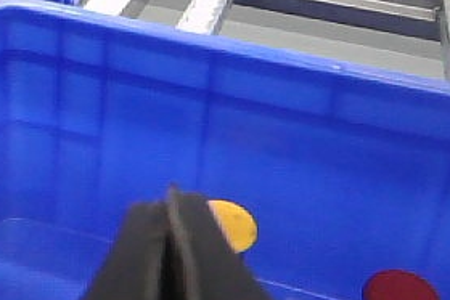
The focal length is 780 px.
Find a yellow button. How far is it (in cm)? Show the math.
Pixel: (238, 225)
Endpoints: (225, 201), (250, 246)
Span in pixels = √((250 − 225)² + (246 − 201)²) = 51 px
Actual span ≈ 2.8 cm
Depth = focal length × actual span / span in pixels = 780 × 2.8 / 51 = 42.8 cm
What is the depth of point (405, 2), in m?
1.00
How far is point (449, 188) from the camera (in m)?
0.42
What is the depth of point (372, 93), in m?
0.41
